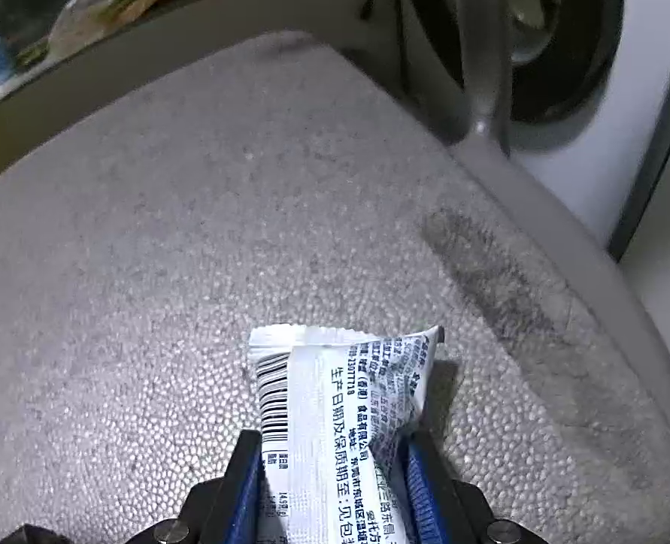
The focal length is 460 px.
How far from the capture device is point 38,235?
227 mm

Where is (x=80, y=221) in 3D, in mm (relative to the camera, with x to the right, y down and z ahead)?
(-137, -31, 225)

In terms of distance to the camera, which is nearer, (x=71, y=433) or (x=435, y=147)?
(x=71, y=433)

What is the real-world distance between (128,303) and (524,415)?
15.9 centimetres

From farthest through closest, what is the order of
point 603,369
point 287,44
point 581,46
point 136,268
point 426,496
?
point 581,46 → point 287,44 → point 136,268 → point 603,369 → point 426,496

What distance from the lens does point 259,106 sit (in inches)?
9.99

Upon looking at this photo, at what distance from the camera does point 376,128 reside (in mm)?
223

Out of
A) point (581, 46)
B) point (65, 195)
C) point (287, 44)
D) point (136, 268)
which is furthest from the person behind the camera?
point (581, 46)

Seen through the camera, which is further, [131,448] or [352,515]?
[131,448]

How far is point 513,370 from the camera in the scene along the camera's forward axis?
0.140m

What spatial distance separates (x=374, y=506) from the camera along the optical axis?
0.084 m

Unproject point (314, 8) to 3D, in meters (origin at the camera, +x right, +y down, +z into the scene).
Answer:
(-0.036, -0.497, 0.771)

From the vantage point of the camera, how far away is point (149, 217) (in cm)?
21.3

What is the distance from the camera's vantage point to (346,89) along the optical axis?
9.82 inches

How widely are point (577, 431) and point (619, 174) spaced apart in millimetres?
427

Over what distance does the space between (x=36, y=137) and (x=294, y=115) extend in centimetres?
75.3

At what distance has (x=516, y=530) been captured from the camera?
72 mm

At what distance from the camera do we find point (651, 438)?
0.117 m

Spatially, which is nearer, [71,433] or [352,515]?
[352,515]

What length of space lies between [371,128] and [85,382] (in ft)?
0.574

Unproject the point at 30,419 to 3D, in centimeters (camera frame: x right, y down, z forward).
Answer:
(-12.9, 5.9, 15.8)

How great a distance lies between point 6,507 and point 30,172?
0.760 feet

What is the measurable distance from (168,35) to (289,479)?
82.8 centimetres
